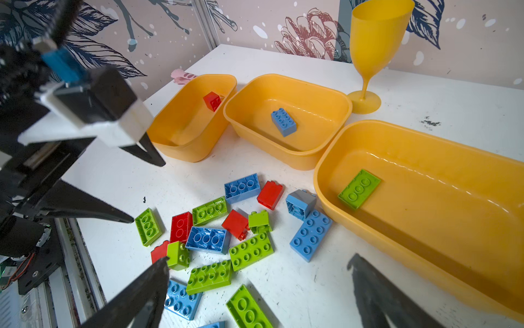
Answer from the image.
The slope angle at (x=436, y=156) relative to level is 84°.
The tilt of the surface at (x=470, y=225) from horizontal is 3°.
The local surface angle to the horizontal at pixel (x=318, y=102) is 81°.
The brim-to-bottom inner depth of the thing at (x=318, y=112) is 6.2 cm.
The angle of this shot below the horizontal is 52°.
